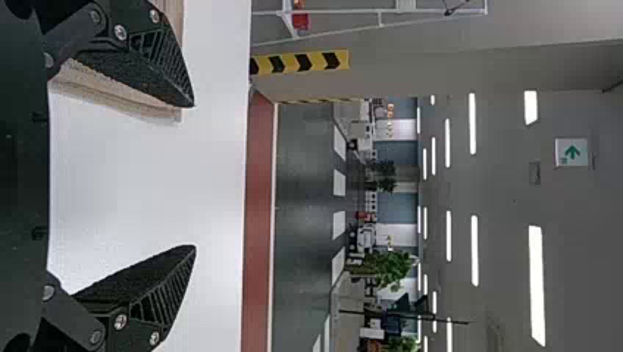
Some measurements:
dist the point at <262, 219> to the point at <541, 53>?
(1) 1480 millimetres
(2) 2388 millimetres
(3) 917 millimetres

2

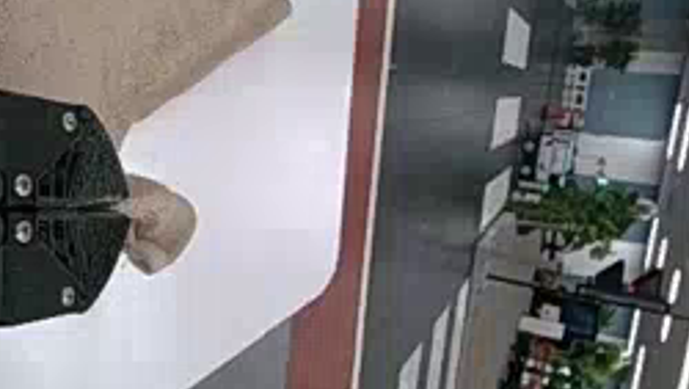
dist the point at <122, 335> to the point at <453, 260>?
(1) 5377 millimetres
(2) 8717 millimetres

1

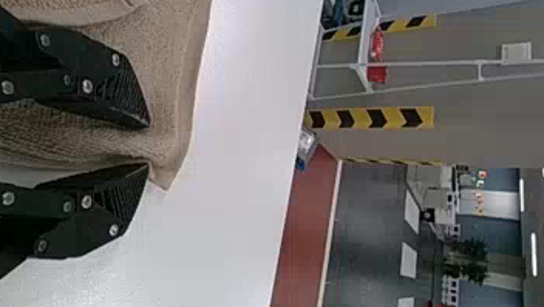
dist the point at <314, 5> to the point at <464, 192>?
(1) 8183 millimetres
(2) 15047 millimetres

2

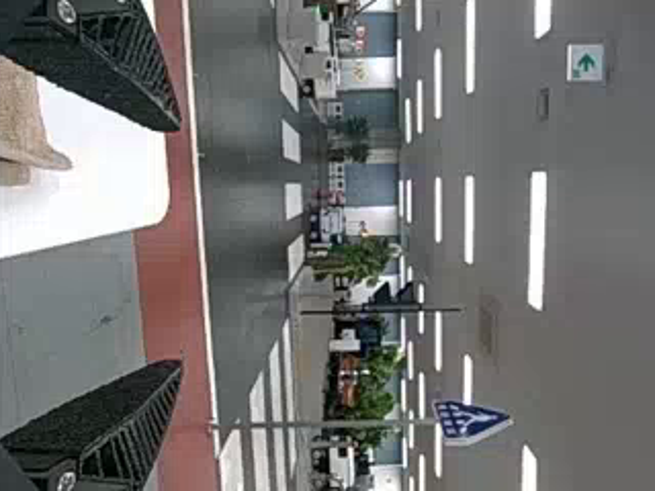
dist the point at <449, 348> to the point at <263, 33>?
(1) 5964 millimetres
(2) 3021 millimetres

1

